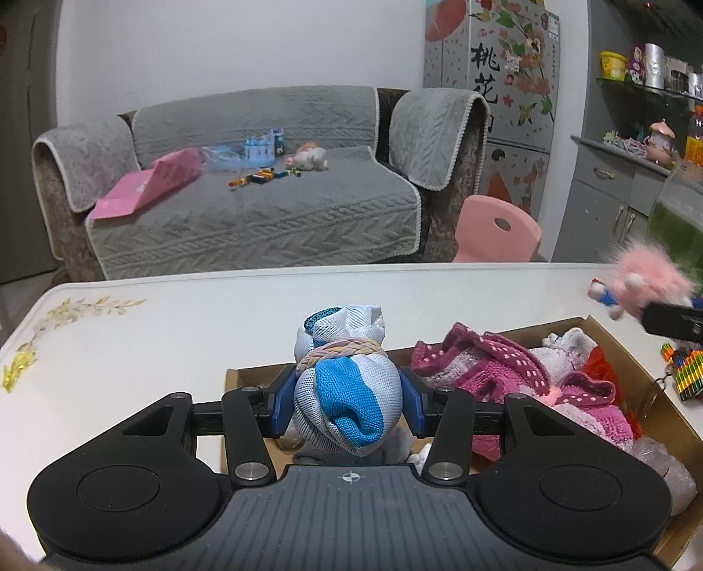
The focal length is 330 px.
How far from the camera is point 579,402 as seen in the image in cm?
15.6

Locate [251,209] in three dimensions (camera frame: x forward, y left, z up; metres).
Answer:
(0.948, 0.302, 0.276)

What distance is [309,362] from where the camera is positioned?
0.135 metres

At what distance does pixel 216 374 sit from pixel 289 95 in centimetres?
140.3

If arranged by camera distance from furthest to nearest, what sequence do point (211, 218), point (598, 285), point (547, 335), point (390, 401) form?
point (211, 218) > point (598, 285) > point (547, 335) > point (390, 401)

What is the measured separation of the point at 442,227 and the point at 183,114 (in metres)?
1.239

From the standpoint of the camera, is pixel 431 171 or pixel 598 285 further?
pixel 431 171

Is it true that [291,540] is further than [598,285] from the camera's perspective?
No

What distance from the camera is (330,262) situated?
1077 millimetres

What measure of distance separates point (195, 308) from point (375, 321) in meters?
0.257

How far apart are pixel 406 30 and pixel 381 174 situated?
91.9 centimetres

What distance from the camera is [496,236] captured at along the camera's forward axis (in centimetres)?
76.5

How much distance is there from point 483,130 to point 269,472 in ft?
3.759

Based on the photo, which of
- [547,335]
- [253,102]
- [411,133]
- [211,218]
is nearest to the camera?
[547,335]

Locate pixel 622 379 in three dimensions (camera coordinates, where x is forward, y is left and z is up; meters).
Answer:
(0.218, -0.250, -0.073)

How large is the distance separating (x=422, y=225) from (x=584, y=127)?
864 mm

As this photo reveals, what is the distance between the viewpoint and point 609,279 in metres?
0.438

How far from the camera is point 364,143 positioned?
1392 millimetres

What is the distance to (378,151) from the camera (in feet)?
4.658

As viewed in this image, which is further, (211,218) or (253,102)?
(253,102)

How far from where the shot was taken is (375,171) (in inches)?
45.95

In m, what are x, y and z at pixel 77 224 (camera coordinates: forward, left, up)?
(0.851, 0.969, 0.267)

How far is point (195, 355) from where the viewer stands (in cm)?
28.0
